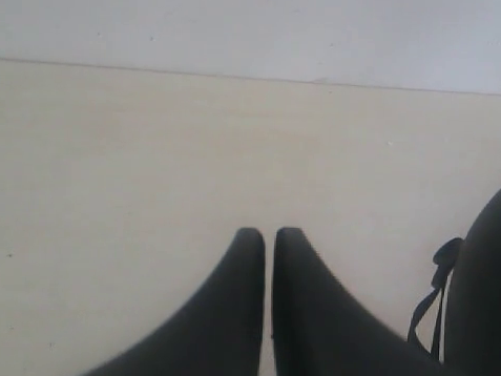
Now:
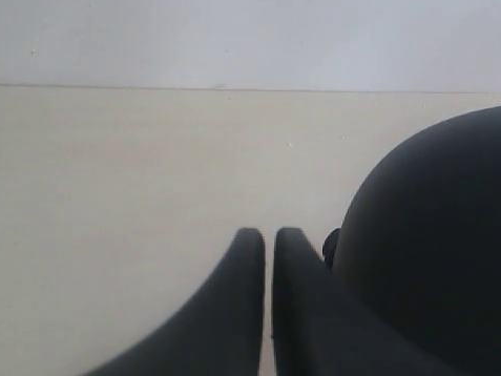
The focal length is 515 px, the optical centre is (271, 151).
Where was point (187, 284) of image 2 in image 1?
hidden
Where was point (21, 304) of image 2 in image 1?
[129, 278]
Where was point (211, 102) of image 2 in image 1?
[312, 97]
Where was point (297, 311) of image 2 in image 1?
on the gripper
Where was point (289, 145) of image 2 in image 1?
[388, 146]
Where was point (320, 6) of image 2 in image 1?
[435, 4]
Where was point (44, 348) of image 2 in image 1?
[148, 322]
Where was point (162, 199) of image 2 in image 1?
[260, 190]
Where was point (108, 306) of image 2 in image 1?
hidden
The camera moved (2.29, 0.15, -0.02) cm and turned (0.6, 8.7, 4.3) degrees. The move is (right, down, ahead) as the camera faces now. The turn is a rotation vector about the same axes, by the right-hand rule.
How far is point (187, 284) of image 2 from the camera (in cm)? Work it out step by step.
Match in image 1: hidden, so can't triangulate
Depth by eye ≈ 49.5 cm
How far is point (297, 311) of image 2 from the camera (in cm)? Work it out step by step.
Match in image 1: it moves with the camera, so can't triangulate
Depth by eye ≈ 8.1 cm
